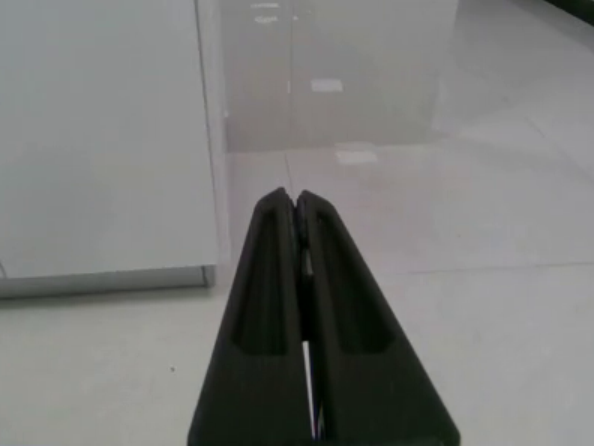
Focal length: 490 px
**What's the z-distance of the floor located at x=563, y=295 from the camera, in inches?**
38.7 inches.

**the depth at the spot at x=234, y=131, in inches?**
51.0 inches.

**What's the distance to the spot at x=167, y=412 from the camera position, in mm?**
770 millimetres.

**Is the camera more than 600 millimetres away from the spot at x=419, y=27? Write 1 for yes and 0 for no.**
1

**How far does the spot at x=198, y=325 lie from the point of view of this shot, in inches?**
35.4 inches.

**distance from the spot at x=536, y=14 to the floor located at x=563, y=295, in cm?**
161.1 centimetres.

